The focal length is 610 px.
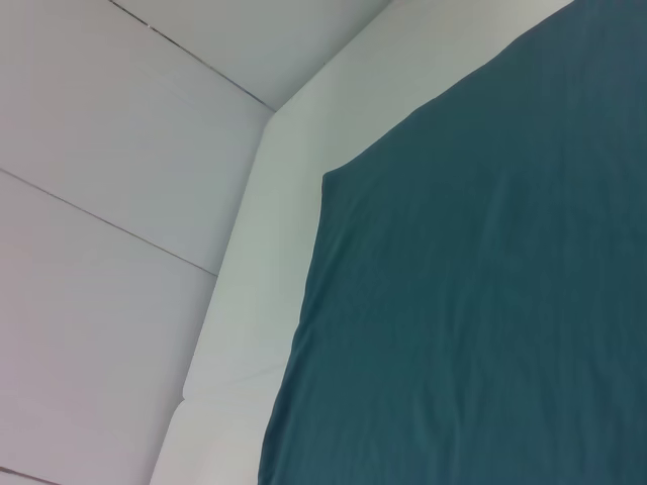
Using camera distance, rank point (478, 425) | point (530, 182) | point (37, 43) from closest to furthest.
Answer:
point (478, 425) < point (530, 182) < point (37, 43)

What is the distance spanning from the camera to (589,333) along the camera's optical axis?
39.7 centimetres

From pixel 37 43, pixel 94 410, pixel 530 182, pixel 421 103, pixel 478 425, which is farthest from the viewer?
pixel 37 43

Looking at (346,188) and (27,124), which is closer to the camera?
(346,188)

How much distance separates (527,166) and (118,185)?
2.404ft

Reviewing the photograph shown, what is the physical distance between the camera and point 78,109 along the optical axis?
3.408 feet

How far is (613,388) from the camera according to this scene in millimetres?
365

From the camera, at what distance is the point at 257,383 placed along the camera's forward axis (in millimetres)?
750

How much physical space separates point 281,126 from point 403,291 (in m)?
0.665

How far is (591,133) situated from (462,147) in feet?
0.516

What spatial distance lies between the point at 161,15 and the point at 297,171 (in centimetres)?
42.0

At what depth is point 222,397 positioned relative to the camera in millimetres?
813

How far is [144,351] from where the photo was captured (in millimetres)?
958

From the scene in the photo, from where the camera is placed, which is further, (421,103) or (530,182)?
(421,103)

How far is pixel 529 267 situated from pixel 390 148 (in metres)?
0.321

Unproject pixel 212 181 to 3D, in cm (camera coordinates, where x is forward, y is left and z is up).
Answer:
(114.9, 22.0, 11.8)

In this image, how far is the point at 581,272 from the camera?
16.73 inches

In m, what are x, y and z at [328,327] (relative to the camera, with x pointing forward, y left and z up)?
(0.670, 0.002, -0.092)

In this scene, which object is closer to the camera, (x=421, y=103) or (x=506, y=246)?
(x=506, y=246)

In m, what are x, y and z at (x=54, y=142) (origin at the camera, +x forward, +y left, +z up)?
(0.995, 0.444, 0.163)

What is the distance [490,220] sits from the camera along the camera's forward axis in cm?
53.1

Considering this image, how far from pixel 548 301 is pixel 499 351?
51mm

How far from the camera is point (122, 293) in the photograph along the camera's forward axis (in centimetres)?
97.5
